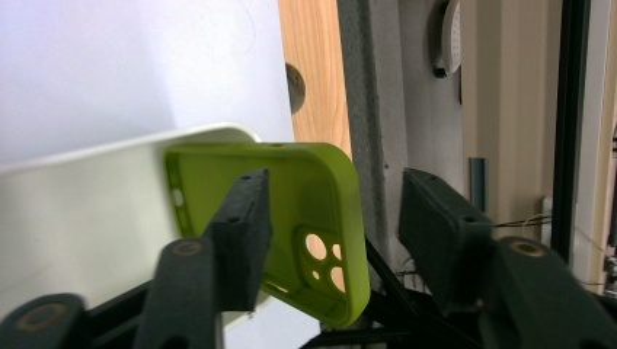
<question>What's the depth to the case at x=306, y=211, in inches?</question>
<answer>It's about 5 in away.</answer>
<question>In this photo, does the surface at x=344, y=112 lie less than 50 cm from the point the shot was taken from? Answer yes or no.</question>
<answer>yes</answer>
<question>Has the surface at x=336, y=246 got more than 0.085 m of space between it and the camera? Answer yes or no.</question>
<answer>yes</answer>
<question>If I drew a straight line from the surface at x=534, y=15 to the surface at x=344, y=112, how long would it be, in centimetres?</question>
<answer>Approximately 97 cm.</answer>
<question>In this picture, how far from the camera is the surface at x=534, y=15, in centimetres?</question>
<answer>96 cm or so.</answer>
